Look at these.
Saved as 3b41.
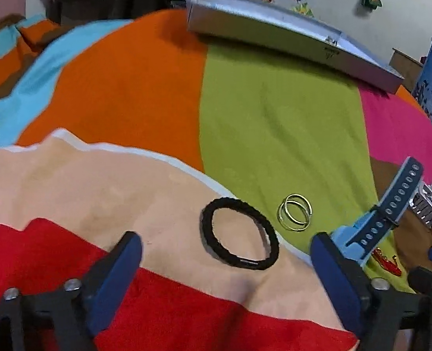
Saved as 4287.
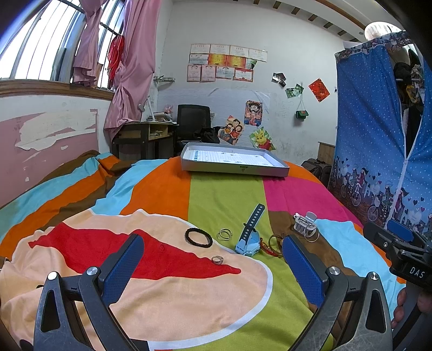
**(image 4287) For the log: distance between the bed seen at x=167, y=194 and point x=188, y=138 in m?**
I'd say 1.605 m.

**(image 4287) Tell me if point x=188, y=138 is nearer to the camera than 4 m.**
yes

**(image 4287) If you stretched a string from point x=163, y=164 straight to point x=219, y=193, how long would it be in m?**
Just about 0.235 m.

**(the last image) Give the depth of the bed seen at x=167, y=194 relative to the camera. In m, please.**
The depth is 0.431 m.

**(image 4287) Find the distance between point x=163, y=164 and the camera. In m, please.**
Depth: 0.559 m.

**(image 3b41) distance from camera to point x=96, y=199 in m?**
It's roughly 0.131 m from the lens.

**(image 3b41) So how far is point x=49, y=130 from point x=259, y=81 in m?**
They're about 0.223 m apart.

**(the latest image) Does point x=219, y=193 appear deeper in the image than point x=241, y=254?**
yes

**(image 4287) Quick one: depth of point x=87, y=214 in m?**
I'd estimate 0.327 m.

